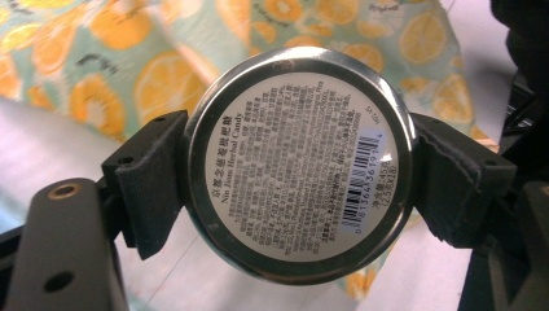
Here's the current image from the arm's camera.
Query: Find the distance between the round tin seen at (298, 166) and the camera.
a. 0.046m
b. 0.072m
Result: b. 0.072m
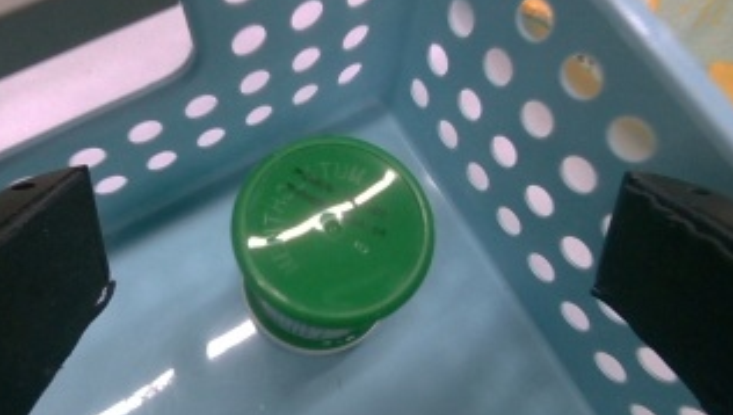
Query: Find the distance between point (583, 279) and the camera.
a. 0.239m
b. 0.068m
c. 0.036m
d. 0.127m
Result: d. 0.127m
